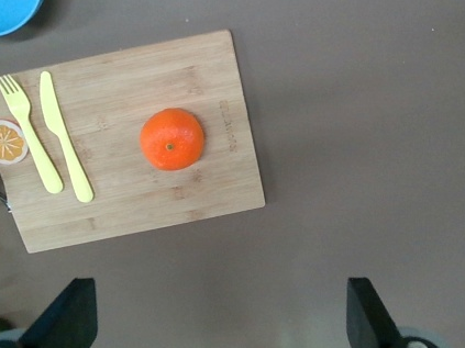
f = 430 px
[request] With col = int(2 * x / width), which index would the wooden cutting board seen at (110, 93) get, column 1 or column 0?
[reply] column 0
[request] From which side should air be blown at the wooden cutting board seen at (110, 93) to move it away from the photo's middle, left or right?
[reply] right
